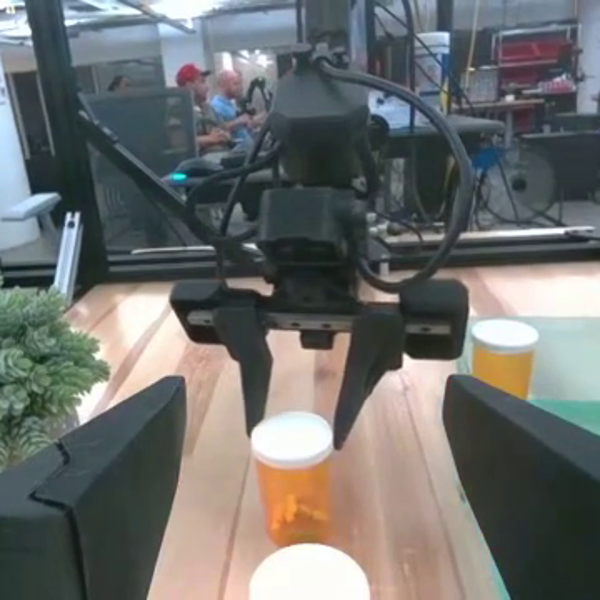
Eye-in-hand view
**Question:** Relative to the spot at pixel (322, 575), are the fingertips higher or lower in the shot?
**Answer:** Higher.

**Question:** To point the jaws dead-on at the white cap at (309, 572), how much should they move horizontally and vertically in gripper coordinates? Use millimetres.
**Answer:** Right 7mm, down 120mm.

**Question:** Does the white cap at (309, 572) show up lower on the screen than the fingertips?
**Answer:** Yes.

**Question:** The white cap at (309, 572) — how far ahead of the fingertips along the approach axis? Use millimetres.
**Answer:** 67mm.

